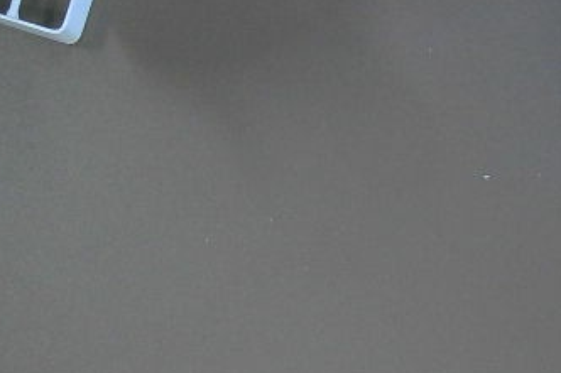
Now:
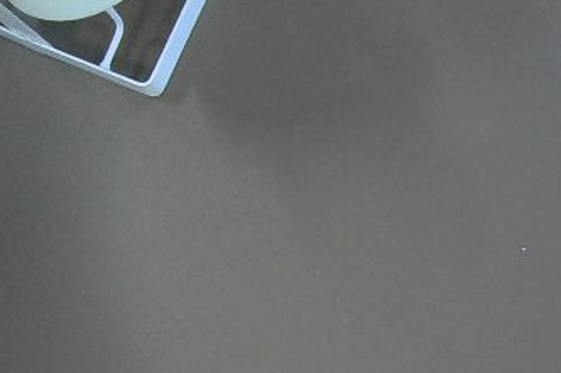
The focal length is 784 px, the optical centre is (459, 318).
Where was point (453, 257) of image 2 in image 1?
[412, 191]
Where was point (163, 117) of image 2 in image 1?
[82, 66]
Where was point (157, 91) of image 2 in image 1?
[74, 38]
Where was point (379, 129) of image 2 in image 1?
[319, 58]
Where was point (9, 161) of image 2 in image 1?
out of view
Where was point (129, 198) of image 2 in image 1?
[59, 158]
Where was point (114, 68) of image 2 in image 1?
[22, 16]
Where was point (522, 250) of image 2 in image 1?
[485, 177]
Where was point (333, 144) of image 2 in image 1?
[272, 79]
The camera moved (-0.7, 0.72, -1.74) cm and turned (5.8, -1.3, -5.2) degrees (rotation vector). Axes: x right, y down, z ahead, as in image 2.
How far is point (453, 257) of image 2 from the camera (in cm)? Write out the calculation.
Match in image 1: (412, 191)
Lens distortion: small
Without the rotation = (412, 191) rotated by (-5.8, 1.3, 5.2) degrees = (438, 269)
Shift in x = 438 - 453 = -15 px
Pixels from centre = 438 - 459 = -21 px
Depth = (focal length × move right - pixels from centre × move ahead) / shift = (784 × (-0.7) - (-21) × (-1.74)) / (-15) = (-548.8 - 36.54) / (-15) = -585.34 / (-15) = 39.0 cm
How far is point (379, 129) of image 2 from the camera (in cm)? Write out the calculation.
Match in image 1: (319, 58)
Lens distortion: small
Without the rotation = (319, 58) rotated by (-5.8, 1.3, 5.2) degrees = (361, 134)
Shift in x = 361 - 379 = -18 px
Pixels from centre = 361 - 459 = -98 px
Depth = (focal length × move right - pixels from centre × move ahead) / shift = (784 × (-0.7) - (-98) × (-1.74)) / (-18) = (-548.8 - 170.52) / (-18) = -719.32 / (-18) = 40.0 cm
